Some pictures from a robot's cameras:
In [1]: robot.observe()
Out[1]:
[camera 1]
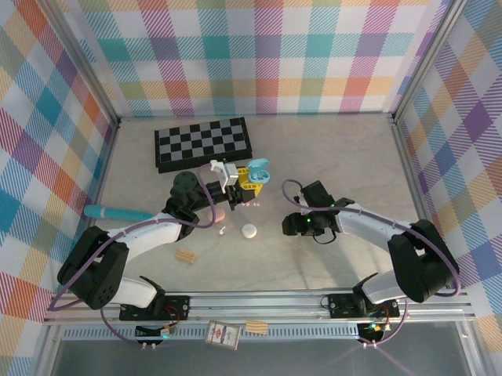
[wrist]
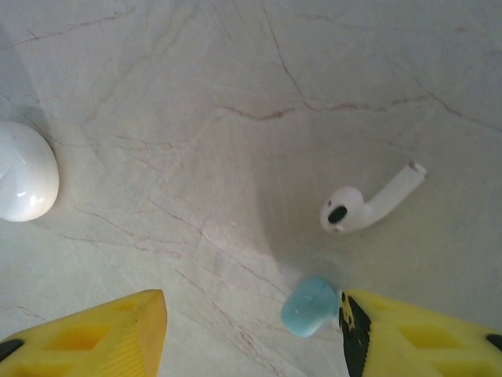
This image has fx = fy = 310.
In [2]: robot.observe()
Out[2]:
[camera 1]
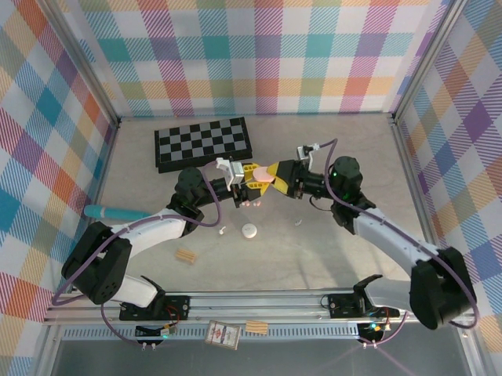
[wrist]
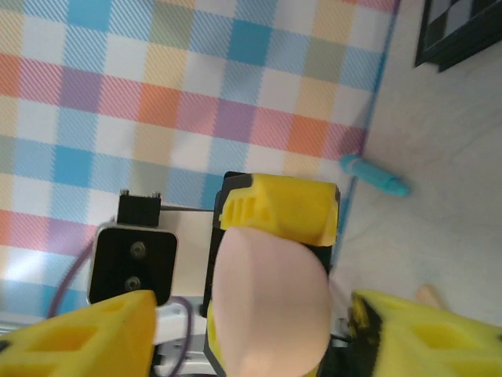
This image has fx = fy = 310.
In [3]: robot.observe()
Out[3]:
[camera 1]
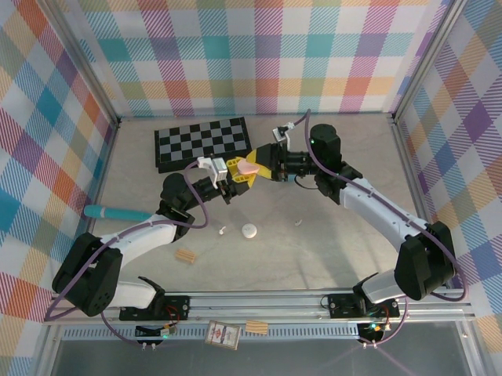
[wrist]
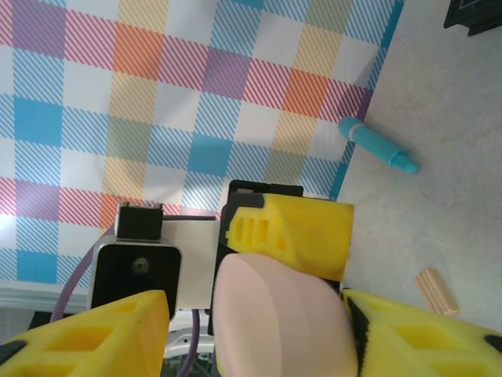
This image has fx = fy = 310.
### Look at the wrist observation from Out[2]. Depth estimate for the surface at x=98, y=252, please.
About 5.9 inches

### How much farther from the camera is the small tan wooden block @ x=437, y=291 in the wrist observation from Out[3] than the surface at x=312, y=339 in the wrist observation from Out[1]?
10.5 inches

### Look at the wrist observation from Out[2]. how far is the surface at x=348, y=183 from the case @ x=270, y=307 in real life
About 28.5 inches

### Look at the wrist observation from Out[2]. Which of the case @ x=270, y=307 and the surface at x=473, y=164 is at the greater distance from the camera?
The surface at x=473, y=164

